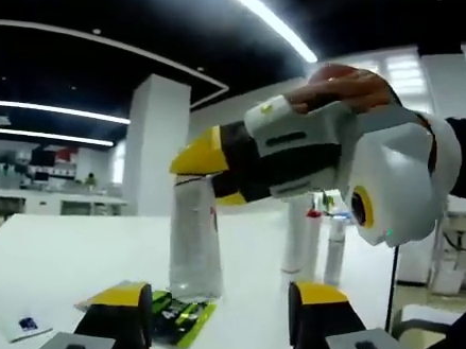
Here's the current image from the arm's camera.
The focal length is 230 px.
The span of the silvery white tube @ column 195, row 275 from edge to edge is 29 mm.
